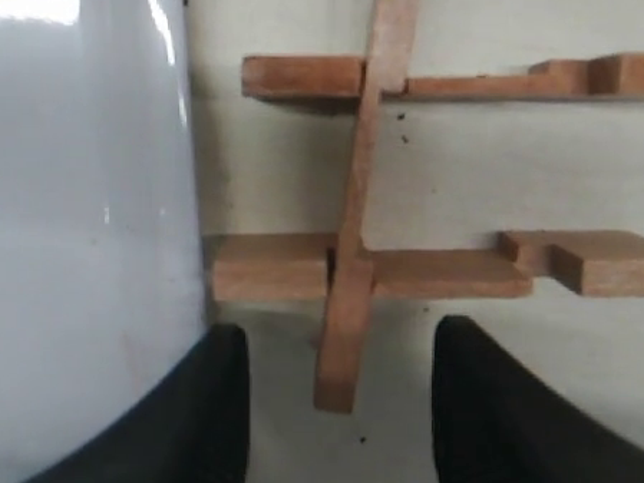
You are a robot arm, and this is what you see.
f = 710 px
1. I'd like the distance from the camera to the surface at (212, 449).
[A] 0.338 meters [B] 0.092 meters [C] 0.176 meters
B
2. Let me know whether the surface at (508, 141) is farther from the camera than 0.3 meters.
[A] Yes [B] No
B
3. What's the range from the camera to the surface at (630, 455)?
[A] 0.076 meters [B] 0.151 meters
A
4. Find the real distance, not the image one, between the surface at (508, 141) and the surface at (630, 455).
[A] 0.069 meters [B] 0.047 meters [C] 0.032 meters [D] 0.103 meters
A
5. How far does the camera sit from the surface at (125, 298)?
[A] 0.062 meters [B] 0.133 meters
B
